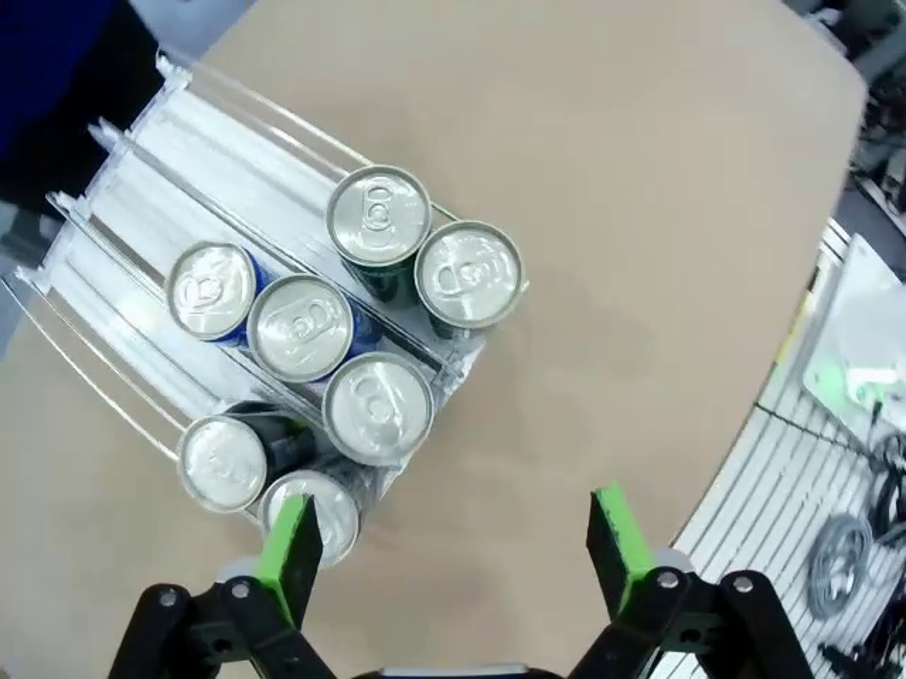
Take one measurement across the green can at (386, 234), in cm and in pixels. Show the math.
Real span ~ 4.9 cm
Edges: (326, 223), (424, 241)
Apparent span = sqrt((424 - 326)**2 + (241 - 223)**2) = 100 px
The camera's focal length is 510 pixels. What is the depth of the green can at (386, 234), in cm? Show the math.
Depth = focal length * real span / apparent span = 510 * 4.9 / 100 = 25.0 cm
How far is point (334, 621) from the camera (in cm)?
35.7
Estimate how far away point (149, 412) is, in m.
0.363
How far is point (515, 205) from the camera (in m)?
0.388
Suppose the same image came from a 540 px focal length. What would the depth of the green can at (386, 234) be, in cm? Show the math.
Depth = focal length * real span / apparent span = 540 * 4.9 / 100 = 26.5 cm
